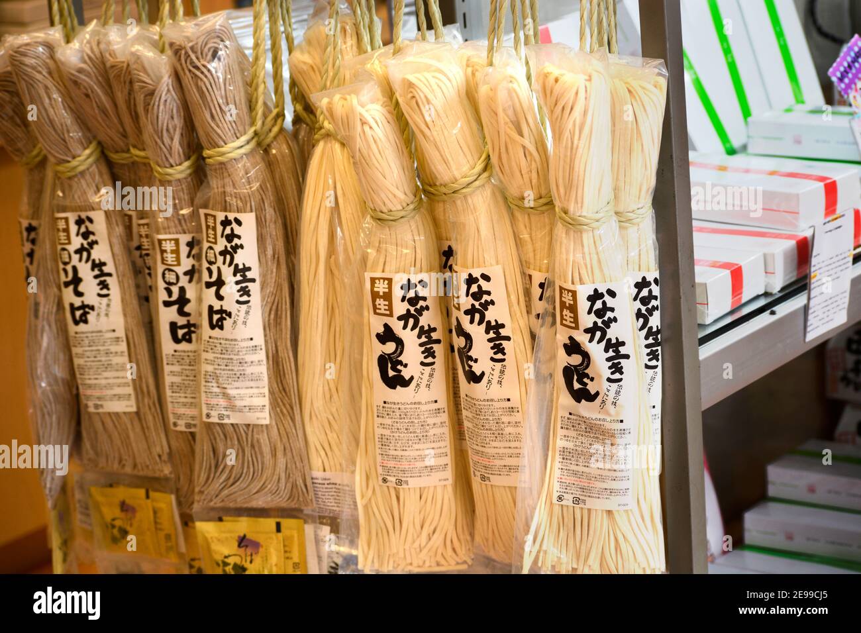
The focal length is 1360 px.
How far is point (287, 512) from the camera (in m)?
1.147
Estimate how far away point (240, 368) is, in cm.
111.1
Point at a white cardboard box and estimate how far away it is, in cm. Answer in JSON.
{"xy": [765, 243], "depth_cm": 121.2}
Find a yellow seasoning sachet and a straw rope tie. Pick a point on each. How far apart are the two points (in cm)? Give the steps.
Yellow seasoning sachet: at (240, 547), depth ≈ 115.8 cm
Straw rope tie: at (461, 182), depth ≈ 102.2 cm
Offset in the image plane ≈ 35.2 cm
Depth offset = 115.8 - 102.2 = 13.6 cm
Straight-line distance = √(offset in the image plane² + depth offset²) = √(35.2² + 13.6²) = 37.7 cm
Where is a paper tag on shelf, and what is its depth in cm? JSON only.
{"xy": [829, 275], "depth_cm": 123.0}
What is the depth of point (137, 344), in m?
1.180
